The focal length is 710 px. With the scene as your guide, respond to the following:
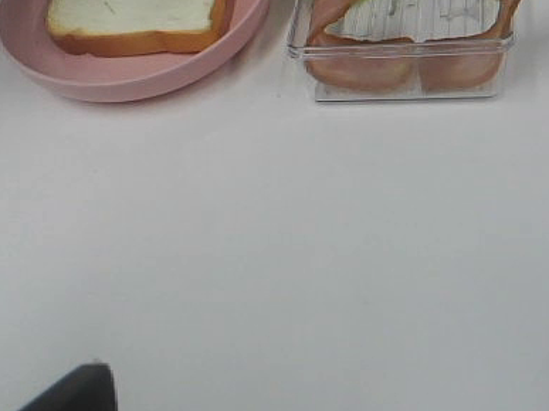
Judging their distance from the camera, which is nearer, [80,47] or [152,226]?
[152,226]

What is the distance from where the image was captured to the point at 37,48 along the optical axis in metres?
0.530

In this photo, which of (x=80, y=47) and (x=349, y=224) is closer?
(x=349, y=224)

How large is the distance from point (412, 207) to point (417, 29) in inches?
5.87

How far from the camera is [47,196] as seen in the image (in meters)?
0.457

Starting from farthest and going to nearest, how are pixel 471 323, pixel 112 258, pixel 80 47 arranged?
1. pixel 80 47
2. pixel 112 258
3. pixel 471 323

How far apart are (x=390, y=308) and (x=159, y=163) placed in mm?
179

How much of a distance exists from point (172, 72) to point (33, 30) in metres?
0.146

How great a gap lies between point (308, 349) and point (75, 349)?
0.126 meters

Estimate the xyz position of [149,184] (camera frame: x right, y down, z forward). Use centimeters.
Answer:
(-7.6, -1.2, 44.4)

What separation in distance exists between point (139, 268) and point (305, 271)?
96 mm

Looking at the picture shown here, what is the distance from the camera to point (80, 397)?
0.347ft

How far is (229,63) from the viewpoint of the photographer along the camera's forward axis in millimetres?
495

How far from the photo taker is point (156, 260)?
0.409m

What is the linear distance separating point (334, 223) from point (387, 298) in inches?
2.26

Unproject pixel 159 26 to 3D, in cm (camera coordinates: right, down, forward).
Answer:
(-7.7, -12.2, 49.6)

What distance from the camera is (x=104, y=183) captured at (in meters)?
0.453

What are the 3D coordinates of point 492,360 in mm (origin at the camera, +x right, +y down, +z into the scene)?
(104, 74, 330)

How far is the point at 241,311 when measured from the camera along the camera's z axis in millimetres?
377

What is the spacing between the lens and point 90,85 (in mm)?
467

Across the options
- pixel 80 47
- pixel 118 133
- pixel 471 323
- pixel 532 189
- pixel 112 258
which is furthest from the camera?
pixel 80 47

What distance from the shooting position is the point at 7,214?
0.455 metres

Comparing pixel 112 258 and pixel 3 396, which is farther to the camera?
pixel 112 258
